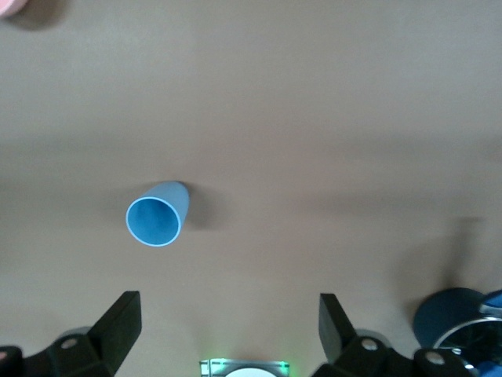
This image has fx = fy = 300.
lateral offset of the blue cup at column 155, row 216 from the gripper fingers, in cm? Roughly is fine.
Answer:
Left by 14 cm
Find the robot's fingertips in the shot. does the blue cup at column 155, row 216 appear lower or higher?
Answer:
Higher
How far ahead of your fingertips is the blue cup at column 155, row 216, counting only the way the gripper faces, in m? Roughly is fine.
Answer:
About 0.33 m
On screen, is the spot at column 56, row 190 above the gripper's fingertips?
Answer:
Yes
